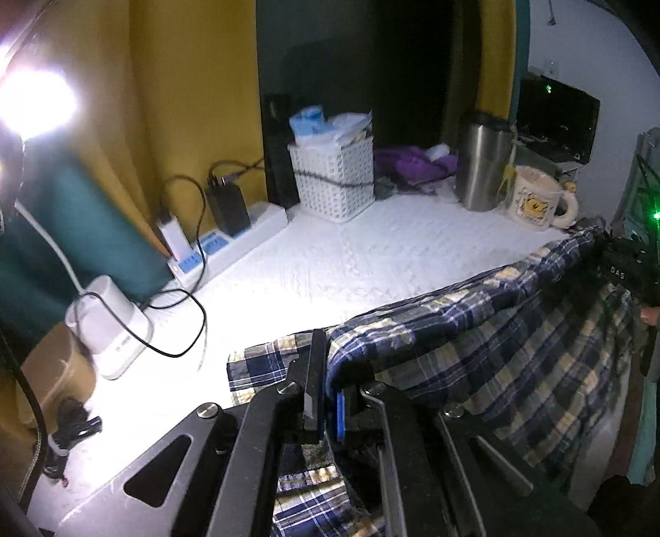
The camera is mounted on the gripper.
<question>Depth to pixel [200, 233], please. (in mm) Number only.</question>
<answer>342</answer>
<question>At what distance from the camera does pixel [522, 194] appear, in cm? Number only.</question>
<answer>31.5</answer>
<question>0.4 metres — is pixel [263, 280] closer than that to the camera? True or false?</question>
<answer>True.</answer>
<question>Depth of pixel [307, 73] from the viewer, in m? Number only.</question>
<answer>0.336</answer>
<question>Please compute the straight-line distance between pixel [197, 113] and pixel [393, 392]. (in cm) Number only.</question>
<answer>34.6</answer>
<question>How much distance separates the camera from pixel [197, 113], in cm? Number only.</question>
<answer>24.5</answer>
